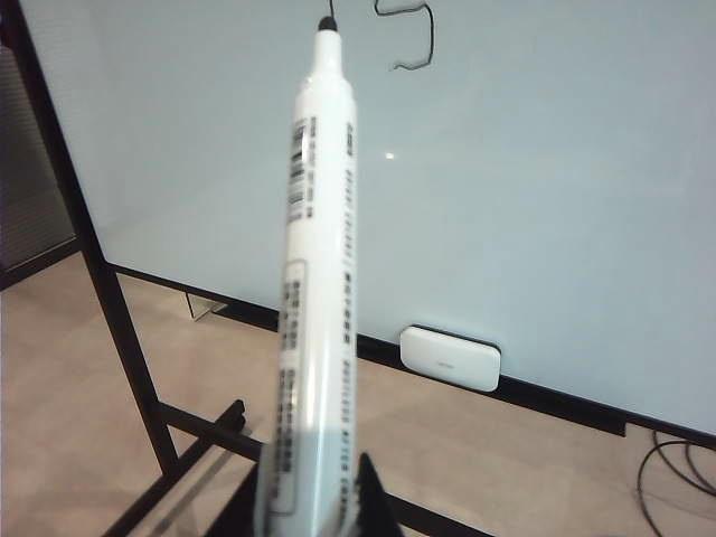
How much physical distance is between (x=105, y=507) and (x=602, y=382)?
1.279m

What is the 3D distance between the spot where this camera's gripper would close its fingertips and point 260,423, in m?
1.499

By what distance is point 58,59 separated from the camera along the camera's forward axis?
770 millimetres

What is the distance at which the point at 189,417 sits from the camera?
1105 millimetres

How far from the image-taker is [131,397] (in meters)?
1.647

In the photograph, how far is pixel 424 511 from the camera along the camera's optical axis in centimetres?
86.6

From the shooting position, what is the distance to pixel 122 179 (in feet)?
2.720

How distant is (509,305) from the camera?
590 millimetres

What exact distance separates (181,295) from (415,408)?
1157mm

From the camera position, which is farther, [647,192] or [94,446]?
[94,446]

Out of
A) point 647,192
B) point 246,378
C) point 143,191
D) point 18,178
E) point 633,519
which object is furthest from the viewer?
point 18,178

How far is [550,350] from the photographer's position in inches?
23.23

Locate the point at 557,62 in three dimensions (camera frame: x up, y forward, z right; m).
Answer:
(0.180, 0.451, 0.170)

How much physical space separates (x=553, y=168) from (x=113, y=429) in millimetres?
1518

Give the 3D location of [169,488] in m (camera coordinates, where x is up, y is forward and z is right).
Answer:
(-0.549, 1.266, -0.483)

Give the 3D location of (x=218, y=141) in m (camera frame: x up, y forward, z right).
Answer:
(0.170, 0.691, -0.197)

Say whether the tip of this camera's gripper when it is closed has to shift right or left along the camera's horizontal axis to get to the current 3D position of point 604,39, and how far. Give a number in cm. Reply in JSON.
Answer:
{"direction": "right", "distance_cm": 20.9}

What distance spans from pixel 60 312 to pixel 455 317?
6.597 feet

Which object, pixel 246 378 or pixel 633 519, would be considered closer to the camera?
pixel 633 519

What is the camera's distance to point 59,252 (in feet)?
8.257

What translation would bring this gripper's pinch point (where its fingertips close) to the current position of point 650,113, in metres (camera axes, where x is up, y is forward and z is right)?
(0.168, 0.340, 0.253)

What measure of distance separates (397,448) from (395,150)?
1.035m

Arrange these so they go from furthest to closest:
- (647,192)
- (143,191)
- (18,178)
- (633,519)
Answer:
1. (18,178)
2. (633,519)
3. (143,191)
4. (647,192)

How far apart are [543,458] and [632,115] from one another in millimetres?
1115

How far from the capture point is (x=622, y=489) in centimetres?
123.5

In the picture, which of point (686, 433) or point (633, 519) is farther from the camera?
point (633, 519)

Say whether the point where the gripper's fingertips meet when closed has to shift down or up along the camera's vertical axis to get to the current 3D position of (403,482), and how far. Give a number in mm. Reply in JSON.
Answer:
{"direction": "down", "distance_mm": 511}
